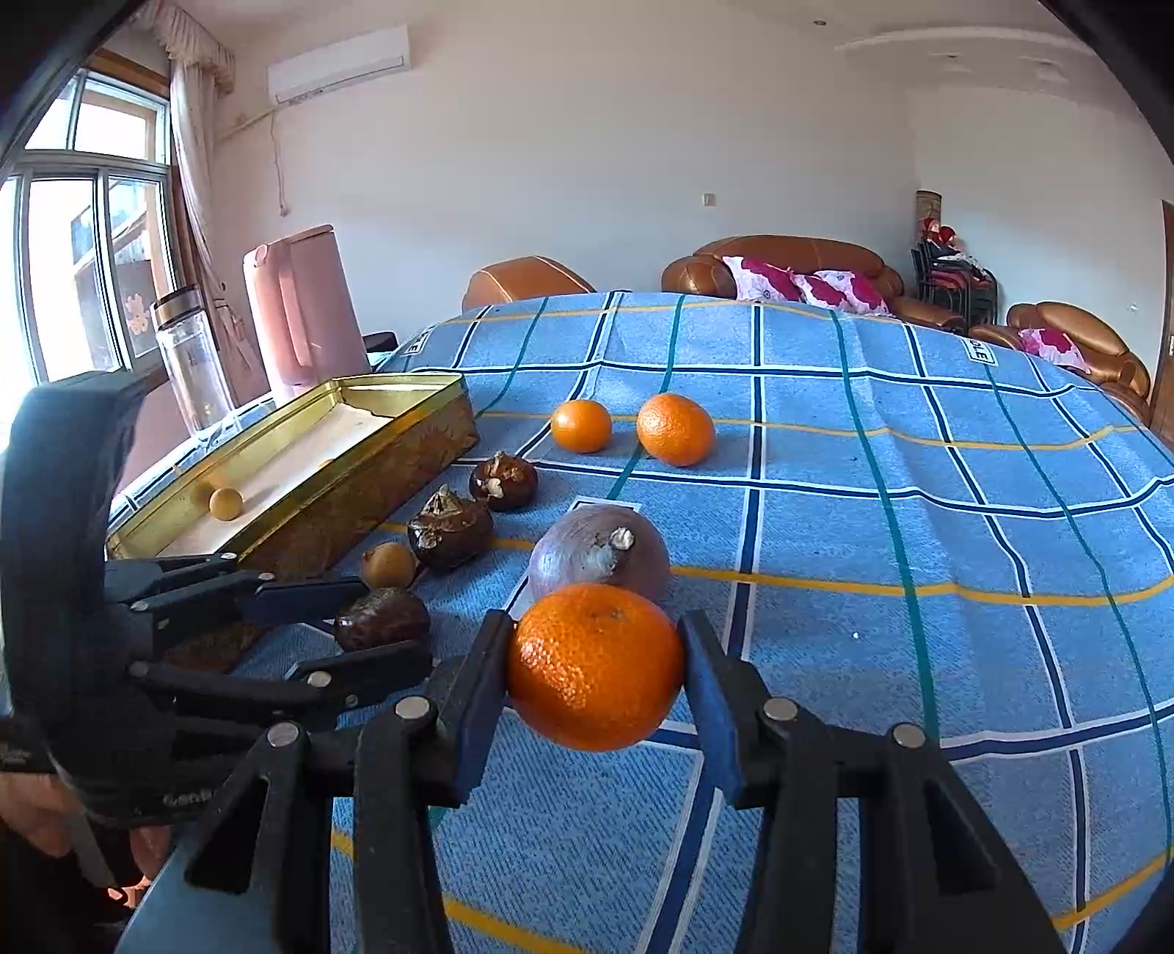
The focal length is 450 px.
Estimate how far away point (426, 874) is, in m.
0.04
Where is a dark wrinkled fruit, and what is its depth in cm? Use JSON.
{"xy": [503, 481], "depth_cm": 24.3}
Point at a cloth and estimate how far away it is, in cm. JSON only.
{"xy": [890, 498], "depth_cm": 21.3}
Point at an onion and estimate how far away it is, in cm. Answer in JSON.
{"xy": [613, 544], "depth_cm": 13.1}
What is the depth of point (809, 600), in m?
0.17
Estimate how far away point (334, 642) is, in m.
0.17
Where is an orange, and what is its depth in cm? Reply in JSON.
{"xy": [596, 657], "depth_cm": 9.4}
